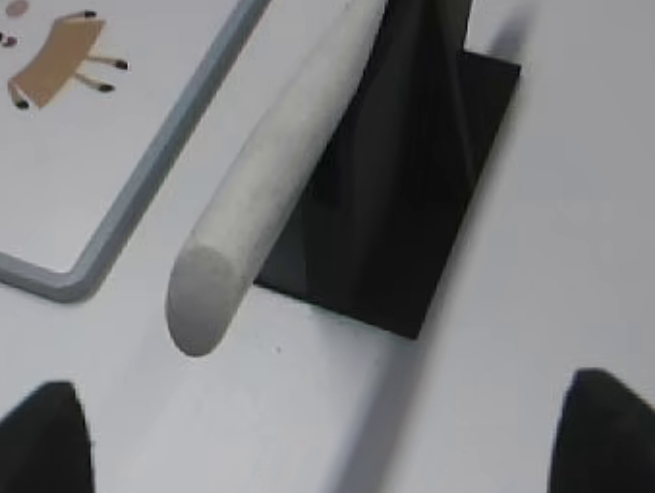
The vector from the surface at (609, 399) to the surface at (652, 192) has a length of thirty-three centimetres.
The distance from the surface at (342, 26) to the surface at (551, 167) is seventeen centimetres.
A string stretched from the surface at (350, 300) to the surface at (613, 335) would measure eleven centimetres.
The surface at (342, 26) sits twenty-eight centimetres from the camera.
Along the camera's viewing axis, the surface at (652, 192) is forty-one centimetres out.
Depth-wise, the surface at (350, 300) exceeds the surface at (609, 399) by twenty-seven centimetres.
